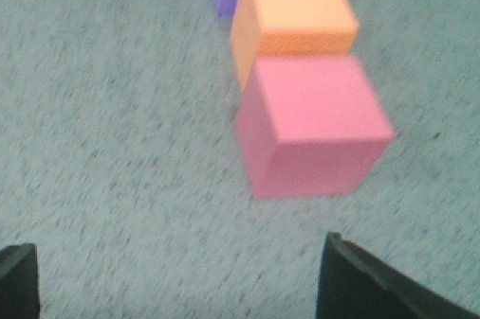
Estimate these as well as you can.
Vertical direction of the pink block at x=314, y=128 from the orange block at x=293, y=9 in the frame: down
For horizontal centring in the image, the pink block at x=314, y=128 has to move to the left.
